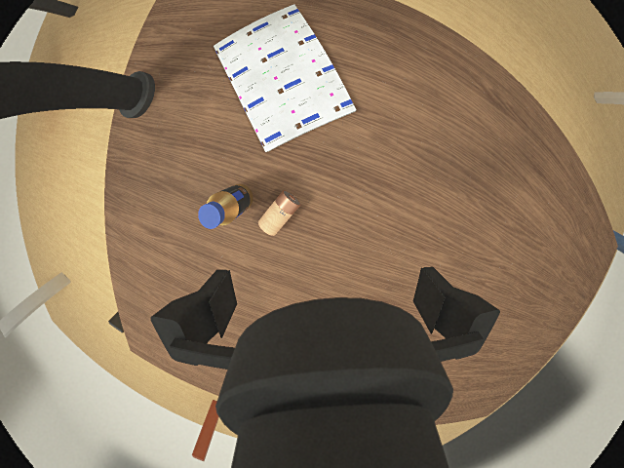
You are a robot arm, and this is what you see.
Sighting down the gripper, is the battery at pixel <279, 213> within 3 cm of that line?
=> no
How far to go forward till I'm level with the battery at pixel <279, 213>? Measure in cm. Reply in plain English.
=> Depth-wise, along the approach, the battery at pixel <279, 213> lies in front of the fingers by 19.7 cm.
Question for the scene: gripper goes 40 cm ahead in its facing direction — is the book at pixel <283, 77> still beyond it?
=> no
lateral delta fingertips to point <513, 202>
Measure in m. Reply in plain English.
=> The lateral offset of point <513, 202> from the gripper fingertips is 0.373 m right.
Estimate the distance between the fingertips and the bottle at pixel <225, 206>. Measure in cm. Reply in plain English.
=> The Euclidean distance from the gripper fingertips to the bottle at pixel <225, 206> is 18.6 cm.
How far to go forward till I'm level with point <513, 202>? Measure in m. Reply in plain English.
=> The approach-axis offset between the TCP and point <513, 202> is 0.211 m.
